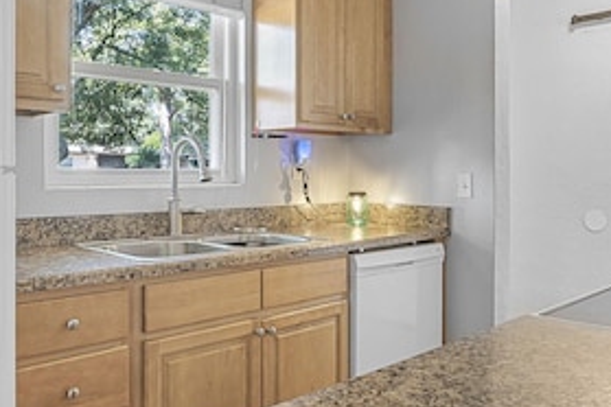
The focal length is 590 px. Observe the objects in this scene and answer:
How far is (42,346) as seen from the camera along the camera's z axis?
5.28ft

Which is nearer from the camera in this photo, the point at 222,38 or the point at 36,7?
the point at 36,7

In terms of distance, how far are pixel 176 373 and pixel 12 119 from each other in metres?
0.99

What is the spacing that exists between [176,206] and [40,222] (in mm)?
539

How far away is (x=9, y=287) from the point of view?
4.20ft

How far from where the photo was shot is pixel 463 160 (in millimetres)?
2925

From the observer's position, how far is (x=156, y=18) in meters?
2.63

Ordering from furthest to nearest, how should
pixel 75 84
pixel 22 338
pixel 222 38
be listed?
1. pixel 222 38
2. pixel 75 84
3. pixel 22 338

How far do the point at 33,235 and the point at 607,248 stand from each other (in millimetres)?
2327

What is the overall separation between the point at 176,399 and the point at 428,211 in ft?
5.40

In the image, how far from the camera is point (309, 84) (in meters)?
2.74

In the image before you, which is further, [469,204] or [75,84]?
[469,204]

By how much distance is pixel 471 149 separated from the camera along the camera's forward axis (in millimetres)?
2892

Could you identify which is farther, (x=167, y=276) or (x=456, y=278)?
(x=456, y=278)

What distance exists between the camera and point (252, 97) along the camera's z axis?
9.55 feet

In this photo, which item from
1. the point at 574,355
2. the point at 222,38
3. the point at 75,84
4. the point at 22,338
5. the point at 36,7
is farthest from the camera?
the point at 222,38

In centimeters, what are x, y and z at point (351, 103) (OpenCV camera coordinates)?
(22, -50, 296)

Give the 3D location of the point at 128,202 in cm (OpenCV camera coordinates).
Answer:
(-75, -1, 248)

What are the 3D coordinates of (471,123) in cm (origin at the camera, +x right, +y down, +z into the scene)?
(80, -39, 289)

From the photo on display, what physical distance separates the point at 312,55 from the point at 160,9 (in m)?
0.71

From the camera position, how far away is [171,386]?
190 cm

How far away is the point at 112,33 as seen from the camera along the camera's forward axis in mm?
2478

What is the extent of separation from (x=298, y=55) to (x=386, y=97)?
0.67 m
